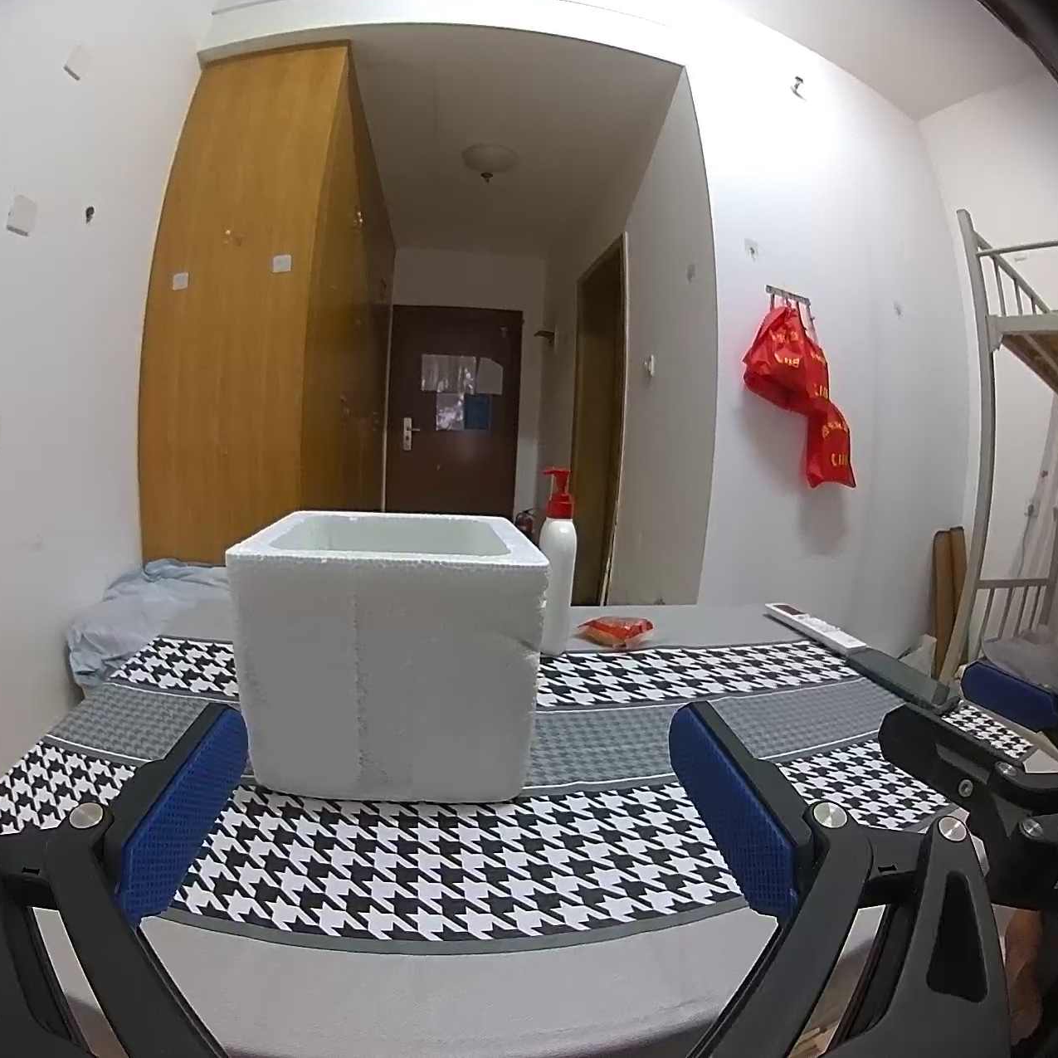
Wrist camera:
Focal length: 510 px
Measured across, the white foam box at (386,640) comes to 7 in.
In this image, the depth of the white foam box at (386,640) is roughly 11 in.
